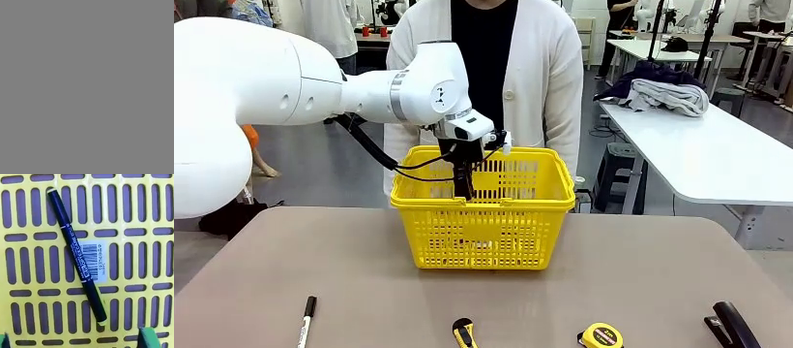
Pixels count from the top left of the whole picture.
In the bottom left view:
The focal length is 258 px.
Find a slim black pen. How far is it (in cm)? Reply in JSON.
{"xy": [77, 254], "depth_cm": 22.8}
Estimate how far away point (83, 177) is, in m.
0.225
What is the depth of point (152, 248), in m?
0.232
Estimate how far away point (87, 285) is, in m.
0.232
